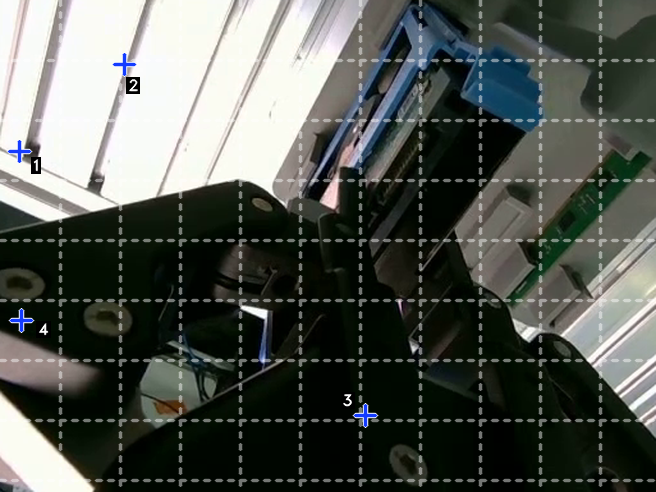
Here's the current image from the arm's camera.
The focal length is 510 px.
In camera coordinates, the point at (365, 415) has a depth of 3 in.
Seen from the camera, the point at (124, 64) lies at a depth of 11 in.
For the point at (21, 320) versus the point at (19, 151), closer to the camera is the point at (21, 320).
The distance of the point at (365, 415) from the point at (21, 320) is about 2 in.
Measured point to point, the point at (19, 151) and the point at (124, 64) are 4 in apart.
